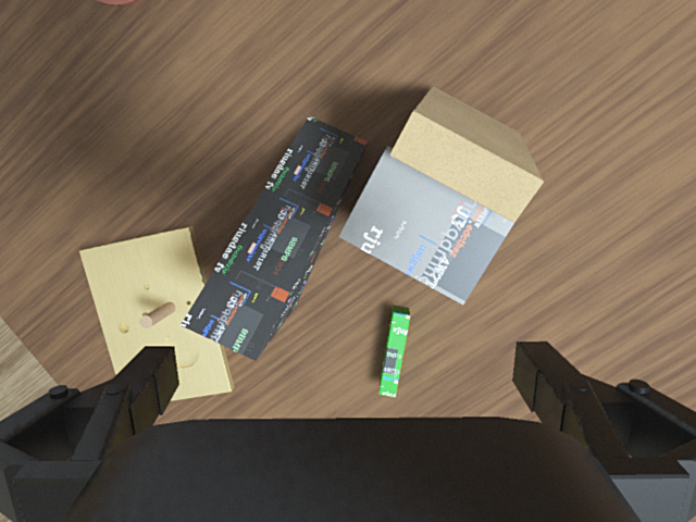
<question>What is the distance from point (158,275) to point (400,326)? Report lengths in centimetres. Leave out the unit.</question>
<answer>22</answer>
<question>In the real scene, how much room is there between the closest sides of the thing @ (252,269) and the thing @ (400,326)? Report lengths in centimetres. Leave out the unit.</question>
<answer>8</answer>
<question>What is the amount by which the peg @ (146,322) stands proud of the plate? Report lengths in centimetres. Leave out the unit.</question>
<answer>4</answer>
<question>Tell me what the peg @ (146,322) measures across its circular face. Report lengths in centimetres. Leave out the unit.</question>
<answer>1</answer>
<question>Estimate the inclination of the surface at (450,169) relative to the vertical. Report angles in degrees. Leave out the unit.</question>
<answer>74</answer>
